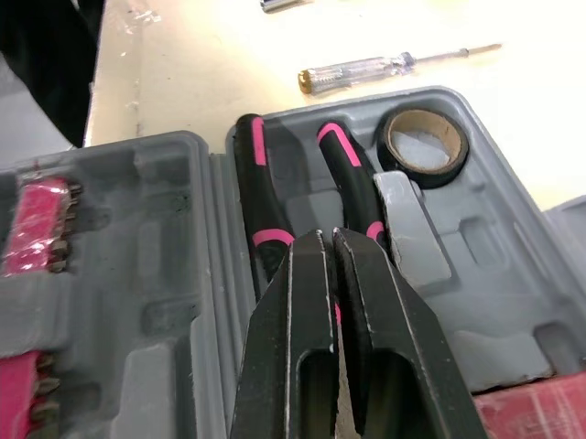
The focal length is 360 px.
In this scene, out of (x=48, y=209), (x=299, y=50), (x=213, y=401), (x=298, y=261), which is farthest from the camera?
(x=299, y=50)

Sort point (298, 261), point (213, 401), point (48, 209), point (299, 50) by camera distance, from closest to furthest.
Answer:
1. point (298, 261)
2. point (213, 401)
3. point (48, 209)
4. point (299, 50)

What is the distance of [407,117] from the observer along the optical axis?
15.7 cm

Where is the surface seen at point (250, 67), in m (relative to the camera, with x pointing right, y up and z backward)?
(-0.024, 0.091, -0.210)

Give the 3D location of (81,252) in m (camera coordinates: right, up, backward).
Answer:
(-0.083, -0.013, -0.141)

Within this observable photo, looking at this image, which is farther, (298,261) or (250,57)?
(250,57)

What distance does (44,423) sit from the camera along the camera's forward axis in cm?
11.0

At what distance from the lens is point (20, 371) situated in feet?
0.367

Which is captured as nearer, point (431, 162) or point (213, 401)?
point (213, 401)

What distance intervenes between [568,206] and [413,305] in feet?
0.346

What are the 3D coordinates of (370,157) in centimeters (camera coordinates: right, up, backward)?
(3.5, 2.9, -16.0)

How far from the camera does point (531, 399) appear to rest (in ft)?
0.338

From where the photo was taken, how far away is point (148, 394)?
11.0cm

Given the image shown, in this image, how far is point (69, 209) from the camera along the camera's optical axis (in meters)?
0.151

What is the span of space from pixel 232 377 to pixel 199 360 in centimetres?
1.3

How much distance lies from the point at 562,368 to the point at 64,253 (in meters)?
0.182

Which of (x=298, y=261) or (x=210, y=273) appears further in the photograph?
(x=210, y=273)

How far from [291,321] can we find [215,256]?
7.3 centimetres

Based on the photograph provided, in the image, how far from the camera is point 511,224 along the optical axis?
13.2 cm

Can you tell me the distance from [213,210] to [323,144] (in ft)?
0.187

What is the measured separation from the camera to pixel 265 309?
2.59 inches

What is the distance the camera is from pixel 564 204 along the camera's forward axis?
0.131m

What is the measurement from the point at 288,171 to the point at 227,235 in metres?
0.045
